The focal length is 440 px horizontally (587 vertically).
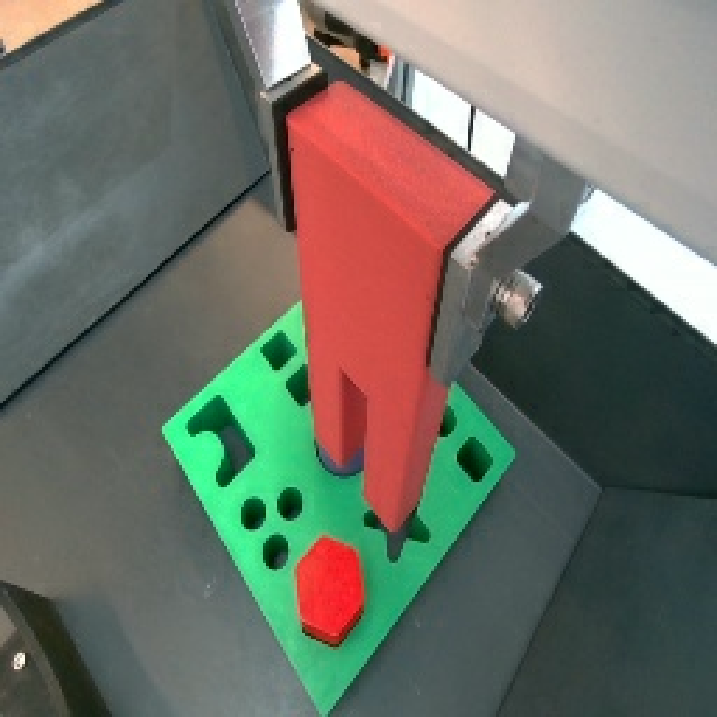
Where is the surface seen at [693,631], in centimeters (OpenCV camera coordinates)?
(24.6, 14.7, 31.1)

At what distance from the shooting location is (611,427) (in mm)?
399

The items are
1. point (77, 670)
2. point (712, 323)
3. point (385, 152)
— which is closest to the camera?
point (385, 152)

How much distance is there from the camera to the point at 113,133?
49.8 centimetres

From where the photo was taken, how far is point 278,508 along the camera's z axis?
379 mm

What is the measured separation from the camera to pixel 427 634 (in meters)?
0.379

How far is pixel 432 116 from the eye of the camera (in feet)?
1.737

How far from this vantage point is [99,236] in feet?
1.613

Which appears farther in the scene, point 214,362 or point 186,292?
point 186,292

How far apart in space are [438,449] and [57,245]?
1.425 feet

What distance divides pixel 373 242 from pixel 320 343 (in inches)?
2.64

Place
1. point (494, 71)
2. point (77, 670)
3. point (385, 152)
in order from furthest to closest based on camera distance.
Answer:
point (77, 670) → point (385, 152) → point (494, 71)

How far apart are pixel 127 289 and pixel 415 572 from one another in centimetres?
39.9

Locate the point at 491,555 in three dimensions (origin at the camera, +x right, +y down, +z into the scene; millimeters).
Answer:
(132, 138, 405)

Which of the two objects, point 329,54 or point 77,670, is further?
point 329,54

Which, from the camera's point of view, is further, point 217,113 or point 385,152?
point 217,113

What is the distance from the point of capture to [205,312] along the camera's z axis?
50.7 centimetres

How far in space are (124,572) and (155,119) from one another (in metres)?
0.384

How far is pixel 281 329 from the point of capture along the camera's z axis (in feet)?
1.445

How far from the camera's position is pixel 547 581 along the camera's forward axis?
1.306ft

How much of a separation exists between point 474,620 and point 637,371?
212mm

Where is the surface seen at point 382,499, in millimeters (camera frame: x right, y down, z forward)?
(16, 52, 215)
